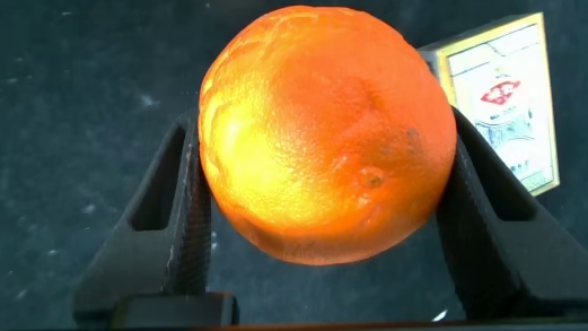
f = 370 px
Grasp planning: width of the orange in inches?
2.5 inches

Is the box nearer to the camera than the orange, or the other way round?
The orange

